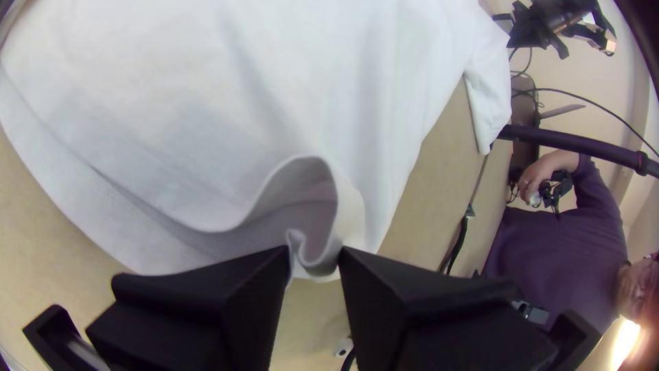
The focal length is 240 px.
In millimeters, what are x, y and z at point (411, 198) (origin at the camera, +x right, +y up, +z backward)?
(88, -7, -200)

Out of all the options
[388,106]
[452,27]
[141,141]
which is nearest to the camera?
[141,141]

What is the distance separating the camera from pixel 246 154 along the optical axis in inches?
4.46

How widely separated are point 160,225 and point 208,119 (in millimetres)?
55

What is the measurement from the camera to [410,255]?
0.222m

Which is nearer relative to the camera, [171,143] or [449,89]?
[171,143]

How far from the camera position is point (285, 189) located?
134 mm

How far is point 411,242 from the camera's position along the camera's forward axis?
0.217 metres

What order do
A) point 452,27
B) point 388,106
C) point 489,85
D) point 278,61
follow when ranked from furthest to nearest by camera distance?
point 489,85, point 452,27, point 388,106, point 278,61

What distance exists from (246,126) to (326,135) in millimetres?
49

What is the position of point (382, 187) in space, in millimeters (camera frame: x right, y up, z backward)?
(45, 1, -148)

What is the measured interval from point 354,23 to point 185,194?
0.489ft

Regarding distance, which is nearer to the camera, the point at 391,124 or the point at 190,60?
the point at 190,60

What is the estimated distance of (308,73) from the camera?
122 millimetres

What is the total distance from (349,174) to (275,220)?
0.055 meters

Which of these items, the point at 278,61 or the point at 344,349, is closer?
the point at 278,61

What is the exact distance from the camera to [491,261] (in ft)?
1.662

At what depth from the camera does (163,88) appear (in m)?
0.084

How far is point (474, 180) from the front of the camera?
29.9 centimetres

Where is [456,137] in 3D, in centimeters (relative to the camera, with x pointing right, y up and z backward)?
(16.9, 6.2, -23.7)

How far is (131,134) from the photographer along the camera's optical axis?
0.080 metres

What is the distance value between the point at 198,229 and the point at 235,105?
0.208 feet
